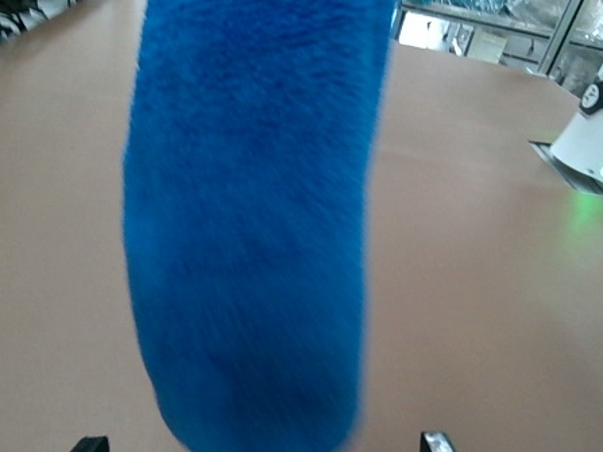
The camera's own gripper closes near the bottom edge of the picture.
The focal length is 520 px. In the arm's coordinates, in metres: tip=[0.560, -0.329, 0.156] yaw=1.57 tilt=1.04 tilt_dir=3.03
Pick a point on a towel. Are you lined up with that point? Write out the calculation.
Towel: pixel (256, 188)
Going straight down, the gripper lands at: (268, 445)
Offset right in the image ≈ -0.015 m
Offset up in the image ≈ 0.023 m
Image right, in the arm's axes = (cos(yaw), sin(yaw)) = (cos(1.57), sin(1.57)) = (0.001, 1.000)
Image up, in the arm's axes = (-sin(yaw), cos(yaw)) = (-1.000, 0.001)
Move = offset right * image right + offset up * image up = -0.015 * (0.001, 1.000) + 0.023 * (-1.000, 0.001) = (-0.023, -0.015) m
Target = tip + move = (0.560, -0.329) + (-0.023, -0.015) = (0.537, -0.344) m
Length of the move = sqrt((-0.023)^2 + (-0.015)^2) = 0.027 m
Lined up (within 0.02 m)? 0.027 >= 0.02, so no
